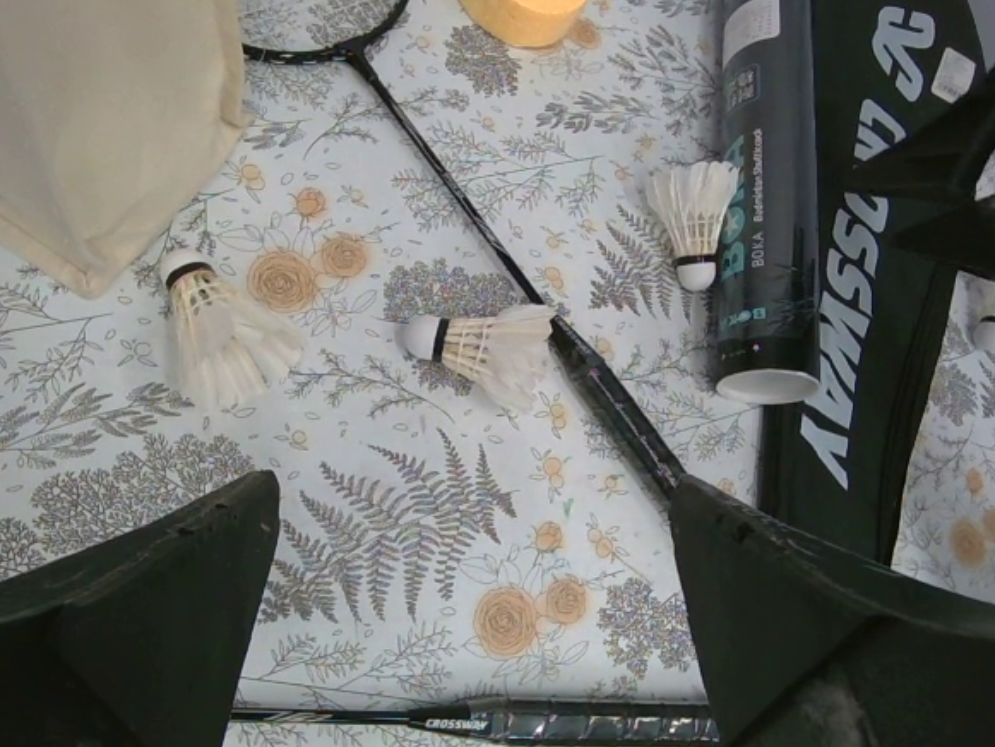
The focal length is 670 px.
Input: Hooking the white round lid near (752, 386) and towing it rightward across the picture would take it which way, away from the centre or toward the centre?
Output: Away from the centre.
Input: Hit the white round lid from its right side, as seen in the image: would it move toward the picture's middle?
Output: Yes.
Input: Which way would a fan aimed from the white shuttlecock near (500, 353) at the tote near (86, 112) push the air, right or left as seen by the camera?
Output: Left.
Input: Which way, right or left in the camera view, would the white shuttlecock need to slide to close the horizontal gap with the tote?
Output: Left.
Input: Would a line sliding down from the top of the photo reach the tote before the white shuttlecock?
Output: Yes.
